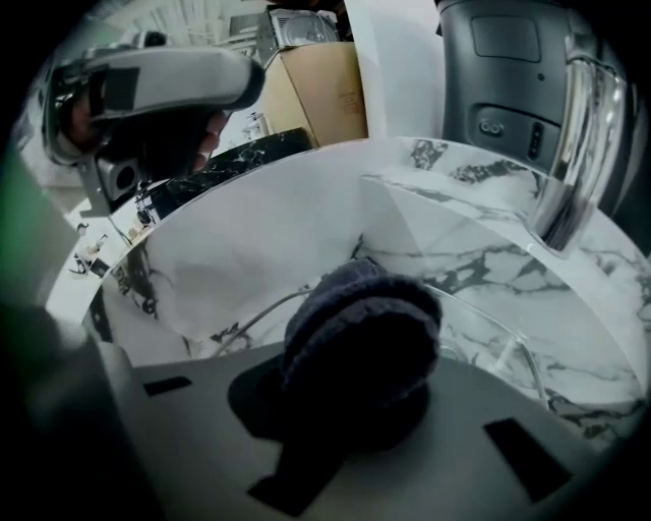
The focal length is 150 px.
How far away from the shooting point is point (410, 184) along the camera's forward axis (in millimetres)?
139

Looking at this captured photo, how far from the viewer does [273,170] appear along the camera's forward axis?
126mm

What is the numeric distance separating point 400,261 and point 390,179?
10.2 centimetres

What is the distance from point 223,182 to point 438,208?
0.578 m

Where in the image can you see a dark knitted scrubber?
[360, 337]

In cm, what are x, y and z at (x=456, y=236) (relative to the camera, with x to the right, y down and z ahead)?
(10.5, -2.1, 10.8)

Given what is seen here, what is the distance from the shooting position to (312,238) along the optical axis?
0.196 meters

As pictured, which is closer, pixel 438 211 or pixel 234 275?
pixel 438 211

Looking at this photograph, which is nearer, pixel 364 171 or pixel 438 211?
pixel 438 211

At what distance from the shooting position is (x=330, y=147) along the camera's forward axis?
5.49 inches

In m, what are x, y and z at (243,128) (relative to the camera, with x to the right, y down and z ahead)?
(-0.593, -0.890, 0.756)

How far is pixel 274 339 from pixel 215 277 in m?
0.106

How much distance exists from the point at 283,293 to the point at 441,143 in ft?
0.944

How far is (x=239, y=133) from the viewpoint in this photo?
769 mm

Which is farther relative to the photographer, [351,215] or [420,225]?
[351,215]

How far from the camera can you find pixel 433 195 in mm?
117

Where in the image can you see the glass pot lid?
(479, 326)

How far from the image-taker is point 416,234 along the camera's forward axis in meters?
0.147

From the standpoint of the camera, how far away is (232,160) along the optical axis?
15.30 inches
